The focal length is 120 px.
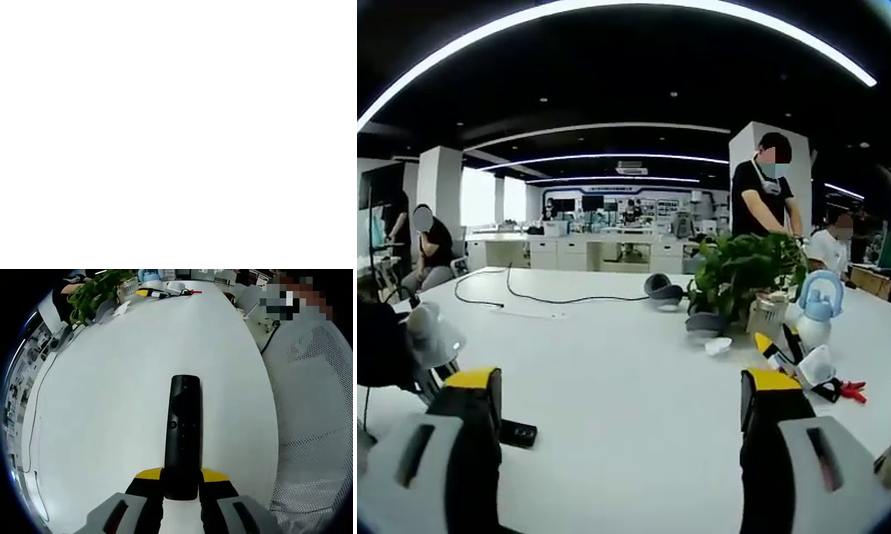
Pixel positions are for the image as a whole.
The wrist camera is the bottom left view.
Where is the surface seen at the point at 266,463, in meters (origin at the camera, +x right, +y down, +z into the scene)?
(0.117, 0.074, 0.118)

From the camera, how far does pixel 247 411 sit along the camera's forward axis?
14.4 cm

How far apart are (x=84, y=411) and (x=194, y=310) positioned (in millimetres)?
369

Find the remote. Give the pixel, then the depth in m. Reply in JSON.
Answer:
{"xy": [182, 434], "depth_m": 0.111}

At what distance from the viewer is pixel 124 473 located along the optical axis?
0.12 m

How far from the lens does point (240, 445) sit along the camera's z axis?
0.425 ft

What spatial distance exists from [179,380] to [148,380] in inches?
2.33

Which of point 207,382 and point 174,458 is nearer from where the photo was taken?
point 174,458

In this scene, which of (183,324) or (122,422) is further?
(183,324)

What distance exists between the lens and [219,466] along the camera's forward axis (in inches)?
4.82

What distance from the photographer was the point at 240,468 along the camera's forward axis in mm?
120

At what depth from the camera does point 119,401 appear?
0.499 ft

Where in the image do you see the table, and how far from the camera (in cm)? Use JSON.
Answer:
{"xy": [110, 407], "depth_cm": 15.0}

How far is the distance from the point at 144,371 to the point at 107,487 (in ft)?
0.60

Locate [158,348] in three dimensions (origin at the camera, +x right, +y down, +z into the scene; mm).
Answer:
(-42, -110, 185)

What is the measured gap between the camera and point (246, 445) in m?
0.13

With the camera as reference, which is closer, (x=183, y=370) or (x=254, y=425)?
(x=254, y=425)

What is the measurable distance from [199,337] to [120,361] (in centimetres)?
15.6

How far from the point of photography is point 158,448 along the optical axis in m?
0.13
